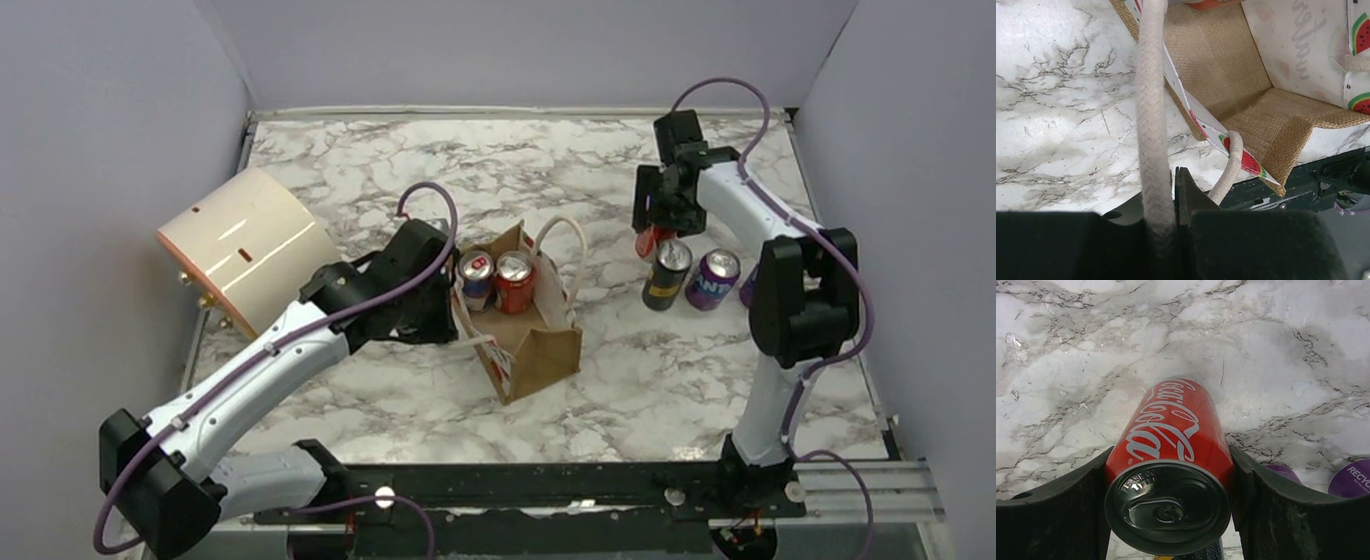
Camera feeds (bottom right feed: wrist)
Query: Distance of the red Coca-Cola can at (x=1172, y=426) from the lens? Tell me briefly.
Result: About 10.6 cm.
